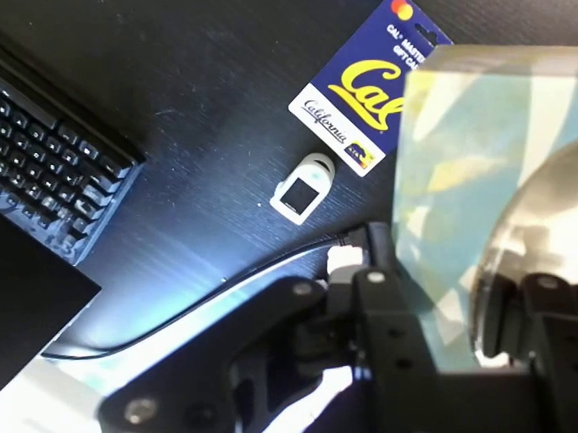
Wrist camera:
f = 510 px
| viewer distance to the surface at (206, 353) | 9.9 cm |
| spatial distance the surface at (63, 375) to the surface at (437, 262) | 69.8 cm |
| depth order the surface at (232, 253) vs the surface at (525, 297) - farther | The surface at (232, 253) |
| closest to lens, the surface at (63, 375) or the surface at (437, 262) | The surface at (437, 262) |
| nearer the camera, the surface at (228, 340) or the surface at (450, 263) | The surface at (228, 340) |
